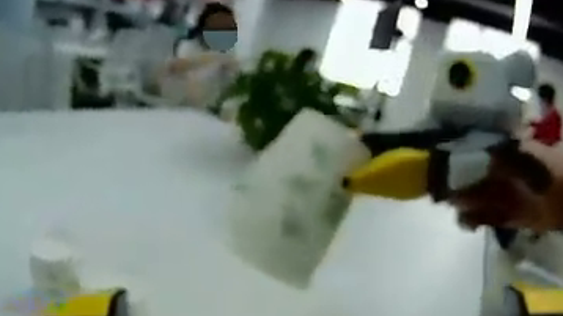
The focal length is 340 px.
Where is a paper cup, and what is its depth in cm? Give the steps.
Position in the image: (290, 198)
Opposite edges: (256, 266), (330, 119)
Size in pixels = sqrt((330 - 256)^2 + (266 - 119)^2) = 165 px
True size ≈ 8.6 cm
Depth = focal length * true size / size in pixels = 340 * 8.6 / 165 = 17.7 cm
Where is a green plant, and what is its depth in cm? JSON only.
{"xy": [282, 85], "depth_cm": 73.9}
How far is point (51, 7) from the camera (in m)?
3.16
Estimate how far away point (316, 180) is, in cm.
16.8
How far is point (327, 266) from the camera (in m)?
0.53
